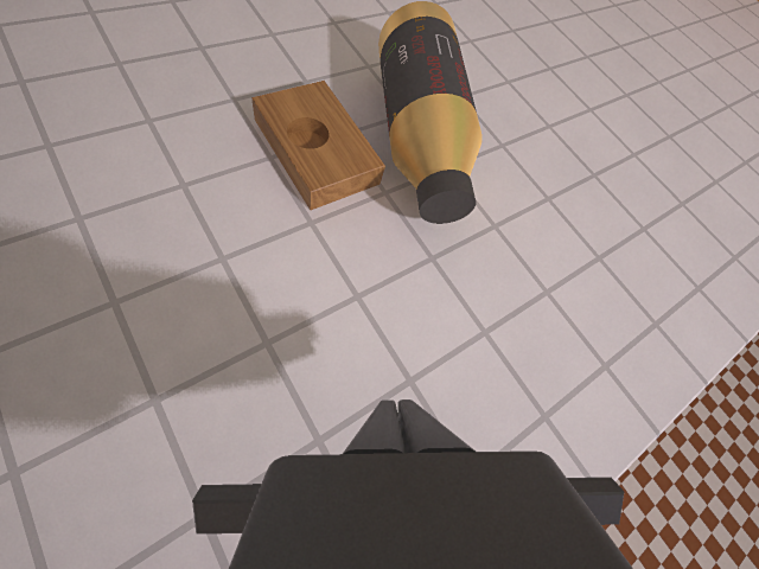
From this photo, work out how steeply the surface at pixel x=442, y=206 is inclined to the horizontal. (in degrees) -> 90
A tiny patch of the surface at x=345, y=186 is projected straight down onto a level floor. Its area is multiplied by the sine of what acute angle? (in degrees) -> 1
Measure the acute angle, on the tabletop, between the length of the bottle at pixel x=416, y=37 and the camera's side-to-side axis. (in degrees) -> 85
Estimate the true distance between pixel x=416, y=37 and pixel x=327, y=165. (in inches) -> 3.6
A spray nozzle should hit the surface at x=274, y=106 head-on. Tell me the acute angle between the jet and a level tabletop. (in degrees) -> 90
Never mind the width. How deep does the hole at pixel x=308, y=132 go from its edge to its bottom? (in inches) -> 0.4
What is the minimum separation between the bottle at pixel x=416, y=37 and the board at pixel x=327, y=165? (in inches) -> 0.2
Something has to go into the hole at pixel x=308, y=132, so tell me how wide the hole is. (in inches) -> 0.9
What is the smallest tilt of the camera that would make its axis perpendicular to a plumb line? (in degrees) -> 63
